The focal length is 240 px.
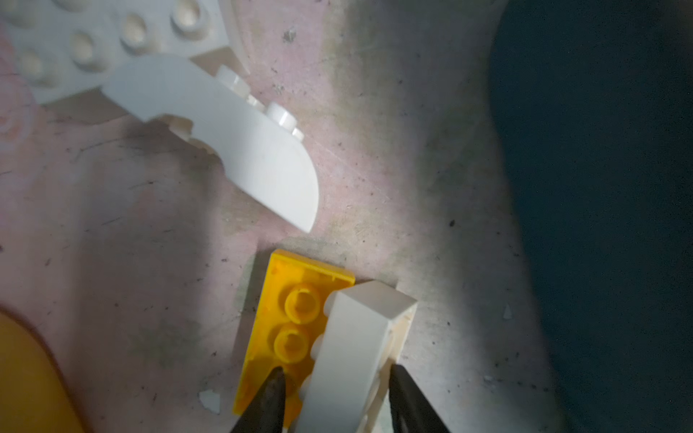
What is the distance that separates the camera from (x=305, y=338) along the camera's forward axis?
3.53 inches

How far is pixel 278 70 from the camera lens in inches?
3.59

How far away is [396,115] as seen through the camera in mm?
94

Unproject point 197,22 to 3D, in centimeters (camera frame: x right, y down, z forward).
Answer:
(-4.0, -5.6, 6.9)

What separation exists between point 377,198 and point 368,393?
6.3 cm

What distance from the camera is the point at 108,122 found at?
9.3 centimetres

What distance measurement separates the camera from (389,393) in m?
0.093

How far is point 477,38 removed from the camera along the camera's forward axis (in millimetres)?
90

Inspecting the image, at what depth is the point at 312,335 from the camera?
9.1 cm

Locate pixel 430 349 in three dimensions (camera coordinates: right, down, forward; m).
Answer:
(0.041, 0.048, 0.107)

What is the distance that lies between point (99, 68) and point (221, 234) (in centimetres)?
5.9

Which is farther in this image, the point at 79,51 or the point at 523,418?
the point at 523,418

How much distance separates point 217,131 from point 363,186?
5.4cm

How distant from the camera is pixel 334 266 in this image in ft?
0.327

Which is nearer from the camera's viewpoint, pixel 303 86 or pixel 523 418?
pixel 303 86

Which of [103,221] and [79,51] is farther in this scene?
[103,221]

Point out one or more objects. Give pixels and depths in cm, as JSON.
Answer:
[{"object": "table mat", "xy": [412, 150], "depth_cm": 9.6}, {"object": "yellow plate", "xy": [285, 322], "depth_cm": 9.2}, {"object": "white brick", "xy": [352, 356], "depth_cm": 6.9}]

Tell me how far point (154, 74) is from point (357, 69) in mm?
65
